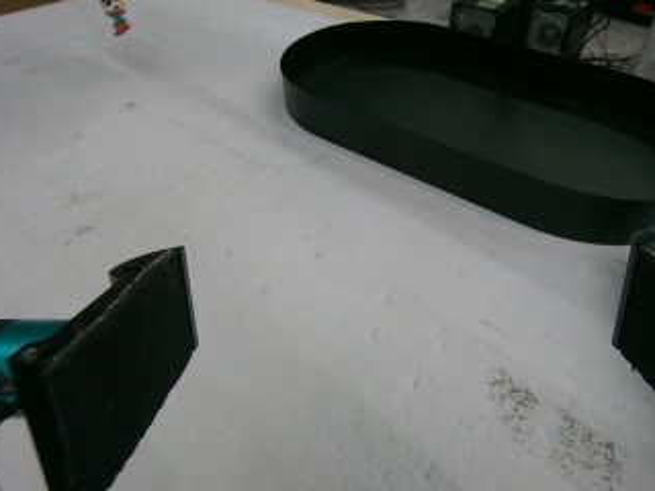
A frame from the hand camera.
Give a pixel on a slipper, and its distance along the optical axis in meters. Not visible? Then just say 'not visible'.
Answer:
not visible
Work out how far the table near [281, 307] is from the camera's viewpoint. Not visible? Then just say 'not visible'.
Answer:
0.20 m
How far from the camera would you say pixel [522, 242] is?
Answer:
0.22 m
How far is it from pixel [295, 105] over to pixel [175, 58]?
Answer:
0.18 m
